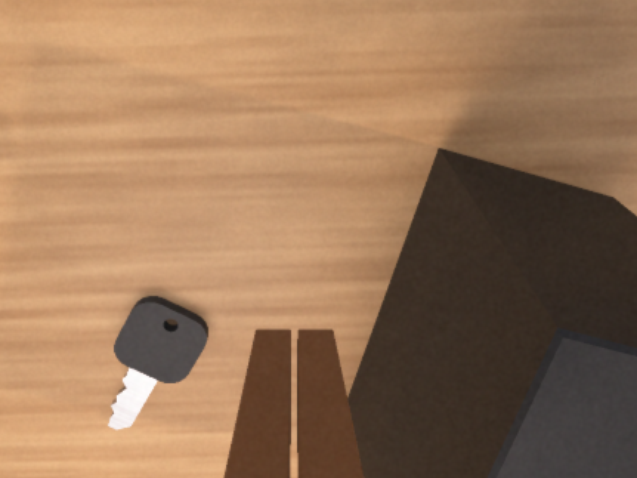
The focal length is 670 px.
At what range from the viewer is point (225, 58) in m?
0.16

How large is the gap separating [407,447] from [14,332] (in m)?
0.11

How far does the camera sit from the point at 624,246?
0.434 feet

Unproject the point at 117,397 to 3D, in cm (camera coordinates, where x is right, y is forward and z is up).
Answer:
(-5.6, 19.0, -4.4)

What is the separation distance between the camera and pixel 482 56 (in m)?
0.16

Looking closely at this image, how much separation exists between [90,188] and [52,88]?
0.03m

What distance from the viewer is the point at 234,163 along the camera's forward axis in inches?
6.57

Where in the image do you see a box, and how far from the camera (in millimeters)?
(568,378), 90 millimeters

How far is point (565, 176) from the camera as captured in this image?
0.17 metres

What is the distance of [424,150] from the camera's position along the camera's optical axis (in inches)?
6.55

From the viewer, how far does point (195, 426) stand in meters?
0.20

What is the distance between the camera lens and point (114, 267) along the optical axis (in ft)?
0.58

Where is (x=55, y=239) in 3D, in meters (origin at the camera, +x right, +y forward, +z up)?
(-0.068, 0.174, 0.000)

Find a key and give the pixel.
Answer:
[154,352]
